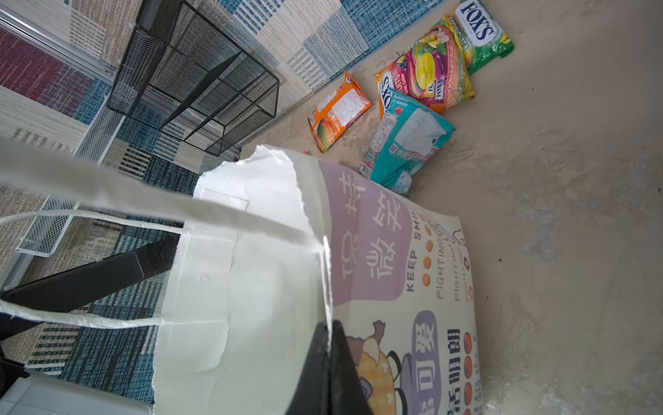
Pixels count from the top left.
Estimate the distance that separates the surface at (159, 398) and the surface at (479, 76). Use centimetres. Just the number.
50
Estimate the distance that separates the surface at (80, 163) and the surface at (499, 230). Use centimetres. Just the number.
35
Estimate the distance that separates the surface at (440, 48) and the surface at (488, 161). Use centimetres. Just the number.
18
